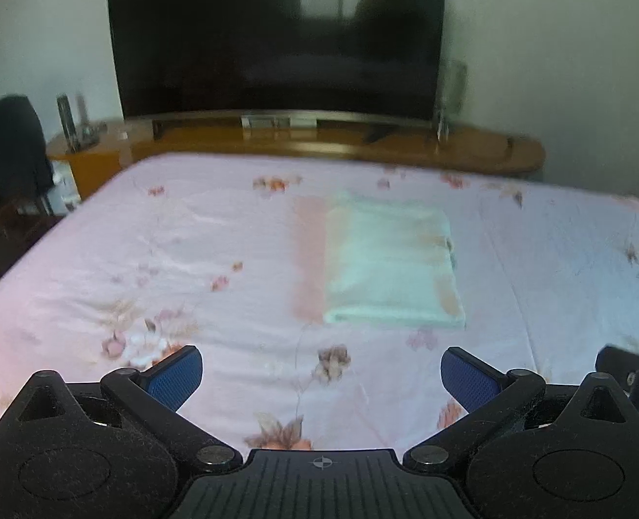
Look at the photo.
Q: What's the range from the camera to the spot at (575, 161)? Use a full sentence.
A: From the viewpoint of this photo, the spot at (575, 161) is 133.5 centimeters away.
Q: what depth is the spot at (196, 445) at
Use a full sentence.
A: In camera coordinates, the spot at (196, 445) has a depth of 6.5 centimeters.
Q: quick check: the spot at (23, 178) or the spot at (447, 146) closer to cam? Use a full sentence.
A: Measured from the camera, the closer of the spot at (23, 178) and the spot at (447, 146) is the spot at (447, 146).
